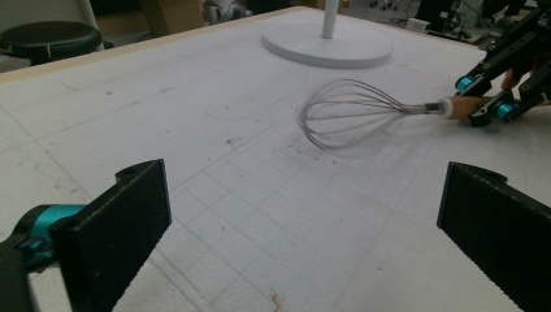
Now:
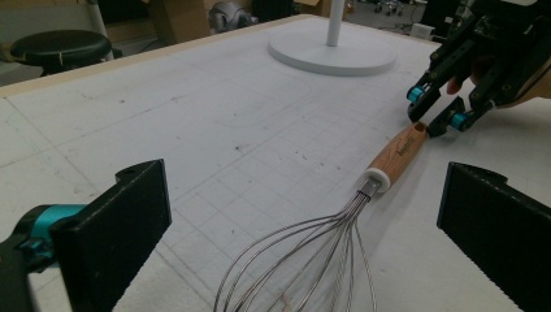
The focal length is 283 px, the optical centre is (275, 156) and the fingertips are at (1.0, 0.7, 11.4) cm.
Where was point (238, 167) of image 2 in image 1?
[229, 161]
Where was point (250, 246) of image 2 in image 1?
[240, 244]
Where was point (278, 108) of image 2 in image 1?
[272, 100]
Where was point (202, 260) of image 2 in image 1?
[189, 259]
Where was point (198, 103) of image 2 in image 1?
[188, 95]
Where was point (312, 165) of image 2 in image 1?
[306, 159]
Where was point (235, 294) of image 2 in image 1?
[225, 295]
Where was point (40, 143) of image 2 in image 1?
[20, 136]
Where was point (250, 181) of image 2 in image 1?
[241, 175]
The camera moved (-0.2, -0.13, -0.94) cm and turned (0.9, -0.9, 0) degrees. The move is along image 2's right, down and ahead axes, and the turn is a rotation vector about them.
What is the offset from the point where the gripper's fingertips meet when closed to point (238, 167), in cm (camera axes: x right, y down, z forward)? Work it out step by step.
In image 1: (229, 161)
Lens distortion: small
Corrected for the turn = (229, 161) rotated by (-0.9, 0.9, 0) degrees = (234, 165)
Disparity in x = 234 - 238 = -4 px, too small to triangulate
Depth by eye ≈ 23.1 cm
Right of the camera = (x - centre x) * depth / focal length = (238 - 275) * 23.1 / 283 = -3.0 cm
Down from the camera = (y - centre y) * depth / focal length = (167 - 156) * 23.1 / 283 = 0.9 cm
From the fingertips = (right, down, depth) - fingertips = (-3.0, 0.9, 23.1) - (1.0, 0.7, 11.4) = (-4.0, 0.2, 11.7) cm
Between the fingers? no
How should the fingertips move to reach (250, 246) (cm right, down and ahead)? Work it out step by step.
In image 1: (240, 244)
Lens distortion: small
Corrected for the turn = (240, 244) rotated by (-0.9, 0.9, 0) degrees = (244, 249)
Disparity in x = 244 - 250 = -6 px, too small to triangulate
Depth by eye ≈ 17.3 cm
Right of the camera = (x - centre x) * depth / focal length = (250 - 275) * 17.3 / 283 = -1.5 cm
Down from the camera = (y - centre y) * depth / focal length = (246 - 156) * 17.3 / 283 = 5.5 cm
From the fingertips = (right, down, depth) - fingertips = (-1.5, 5.5, 17.3) - (1.0, 0.7, 11.4) = (-2.5, 4.8, 5.9) cm
Between the fingers? no
